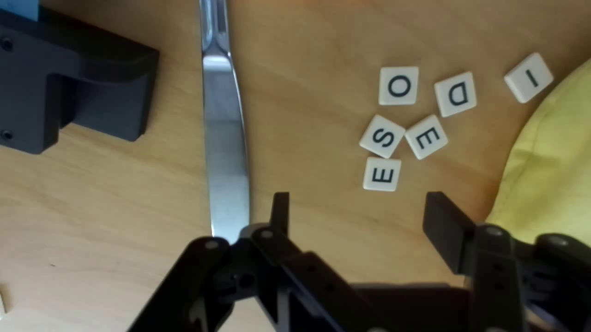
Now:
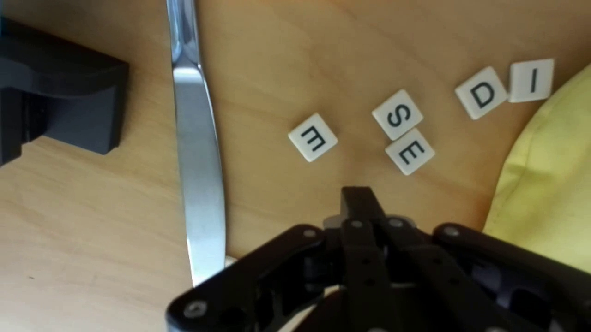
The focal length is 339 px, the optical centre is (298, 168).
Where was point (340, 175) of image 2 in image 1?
[359, 160]
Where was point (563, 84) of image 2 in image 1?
[567, 75]
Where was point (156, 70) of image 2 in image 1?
[184, 58]
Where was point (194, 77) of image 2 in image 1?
[223, 65]
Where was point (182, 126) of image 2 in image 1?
[209, 113]
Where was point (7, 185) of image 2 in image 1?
[30, 172]
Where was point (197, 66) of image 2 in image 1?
[227, 55]
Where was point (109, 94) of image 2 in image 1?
[142, 82]
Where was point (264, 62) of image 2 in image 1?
[290, 51]
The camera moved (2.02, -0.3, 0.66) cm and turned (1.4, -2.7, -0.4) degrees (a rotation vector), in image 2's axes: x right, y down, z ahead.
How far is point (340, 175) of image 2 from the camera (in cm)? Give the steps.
In image 1: (359, 160)
Lens distortion: small
Without the rotation = (359, 160) rotated by (-1.4, 2.7, 0.4) degrees = (376, 169)
Shift in x = 376 - 340 = 36 px
Pixels from centre = 376 - 298 = 78 px
Depth = (focal length * move right - pixels from centre * move ahead) / shift = (339 * 2.02 - 78 * 0.66) / 36 = (684.78 - 51.48) / 36 = 633.3 / 36 = 17.6 cm
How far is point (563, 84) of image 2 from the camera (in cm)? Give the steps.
In image 1: (567, 75)
Lens distortion: small
Without the rotation = (567, 75) rotated by (-1.4, 2.7, 0.4) degrees = (593, 82)
Shift in x = 593 - 563 = 30 px
Pixels from centre = 593 - 298 = 295 px
Depth = (focal length * move right - pixels from centre * move ahead) / shift = (339 * 2.02 - 295 * 0.66) / 30 = (684.78 - 194.7) / 30 = 490.08 / 30 = 16.3 cm
